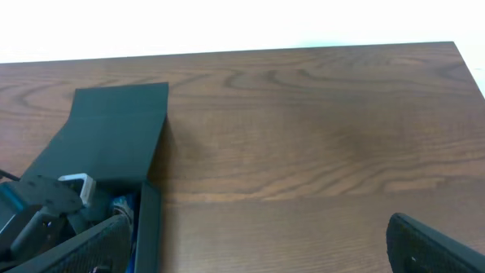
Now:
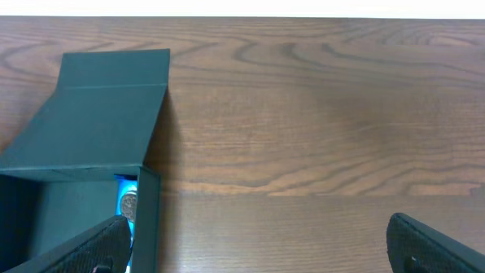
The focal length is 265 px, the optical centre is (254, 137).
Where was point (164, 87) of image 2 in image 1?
[164, 114]
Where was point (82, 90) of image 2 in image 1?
[92, 121]
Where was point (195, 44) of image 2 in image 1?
[190, 76]
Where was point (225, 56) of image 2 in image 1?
[216, 85]
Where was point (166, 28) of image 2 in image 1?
[164, 65]
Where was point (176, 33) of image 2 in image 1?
[173, 68]
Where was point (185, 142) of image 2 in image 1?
[185, 159]
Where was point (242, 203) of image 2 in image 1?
[239, 209]
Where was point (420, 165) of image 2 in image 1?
[392, 165]
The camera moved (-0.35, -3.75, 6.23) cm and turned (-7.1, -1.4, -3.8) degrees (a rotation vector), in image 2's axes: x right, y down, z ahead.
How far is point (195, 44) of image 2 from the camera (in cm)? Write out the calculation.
Same point in image 1: (190, 76)
Lens distortion: small
Corrected for the turn = (190, 76) rotated by (7.1, 1.4, 3.8) degrees = (200, 37)
Disparity in y = 37 - 44 = -7 px, too small to triangulate
Depth ≈ 50.7 cm
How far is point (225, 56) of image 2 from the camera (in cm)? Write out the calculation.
Same point in image 1: (216, 85)
Lens distortion: small
Corrected for the turn = (216, 85) rotated by (7.1, 1.4, 3.8) degrees = (226, 48)
Disparity in y = 48 - 56 = -8 px, too small to triangulate
Depth ≈ 49.8 cm
